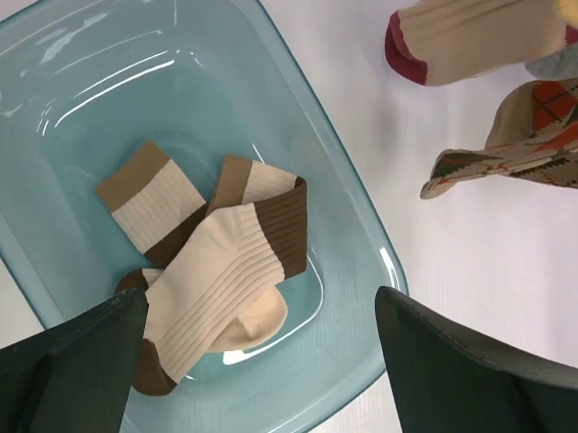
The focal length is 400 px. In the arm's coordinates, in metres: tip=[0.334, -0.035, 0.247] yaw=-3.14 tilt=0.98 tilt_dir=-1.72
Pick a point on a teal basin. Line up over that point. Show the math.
Teal basin: pixel (37, 153)
Going straight down, the gripper lands at: (211, 289)
Error right in the image ≈ -0.150 m
Error up in the image ≈ 0.115 m
Image right, in the arm's axes = (cos(yaw), sin(yaw)) = (cos(-3.14), sin(-3.14)) = (-1.000, -0.002)
Image up, in the arm's axes = (-sin(yaw), cos(yaw)) = (0.002, -1.000)
Move = error right * image right + error up * image up = -0.150 * (-1.000, -0.002) + 0.115 * (0.002, -1.000) = (0.150, -0.115) m
New position = tip + move = (0.334, -0.035) + (0.150, -0.115) = (0.484, -0.150) m
Length of the move = sqrt(0.150^2 + (-0.115)^2) = 0.189 m
Lined up already (within 0.02 m)? 0.189 >= 0.02, so no
